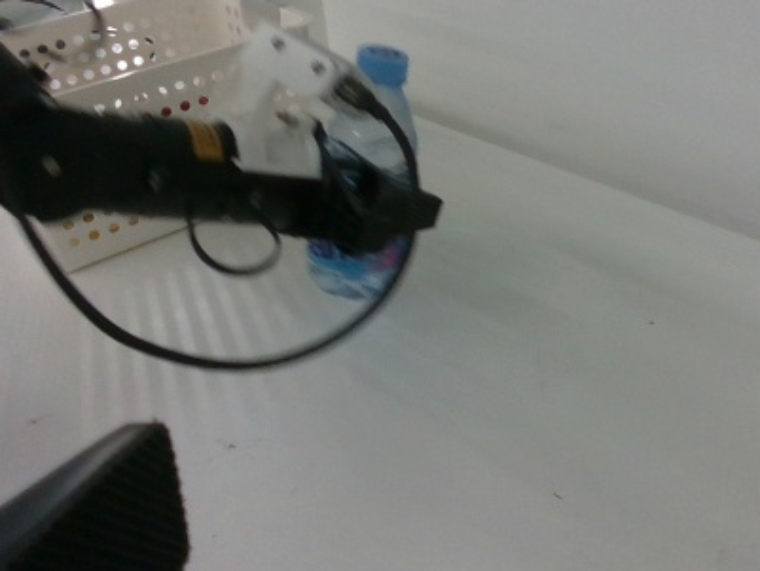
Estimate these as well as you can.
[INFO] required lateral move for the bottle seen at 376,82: left
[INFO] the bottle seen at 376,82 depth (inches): 19.6
